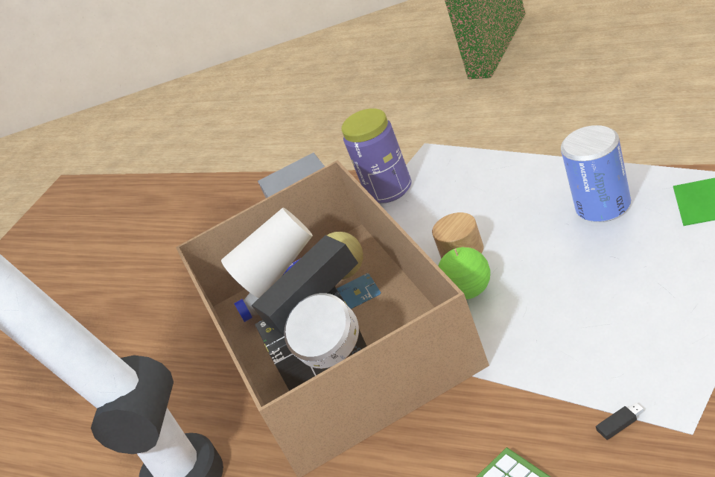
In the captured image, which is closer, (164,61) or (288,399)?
(288,399)

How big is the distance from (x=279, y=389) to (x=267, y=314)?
0.122 m

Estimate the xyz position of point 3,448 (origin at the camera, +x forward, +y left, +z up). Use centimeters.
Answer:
(132.1, 48.6, -28.8)

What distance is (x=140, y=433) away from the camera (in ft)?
3.433

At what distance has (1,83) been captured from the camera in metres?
3.800

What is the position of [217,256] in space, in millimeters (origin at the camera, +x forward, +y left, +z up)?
(1369, 199, -25)

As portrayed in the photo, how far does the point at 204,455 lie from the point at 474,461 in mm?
322

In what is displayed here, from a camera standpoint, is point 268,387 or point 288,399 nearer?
point 288,399

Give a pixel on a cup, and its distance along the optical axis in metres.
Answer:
[267,253], 1.254 metres

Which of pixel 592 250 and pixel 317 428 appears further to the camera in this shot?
pixel 592 250

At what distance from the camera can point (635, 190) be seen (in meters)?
1.302

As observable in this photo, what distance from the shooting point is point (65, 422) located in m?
1.320

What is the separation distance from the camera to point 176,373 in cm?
132.3

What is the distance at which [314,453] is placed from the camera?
1098mm

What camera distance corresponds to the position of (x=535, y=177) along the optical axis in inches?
54.96

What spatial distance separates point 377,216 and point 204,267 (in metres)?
0.265

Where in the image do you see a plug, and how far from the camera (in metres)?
(619,420), 1.013 metres

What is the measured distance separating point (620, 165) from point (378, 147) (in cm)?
35.3

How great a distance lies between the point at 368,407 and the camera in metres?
1.098
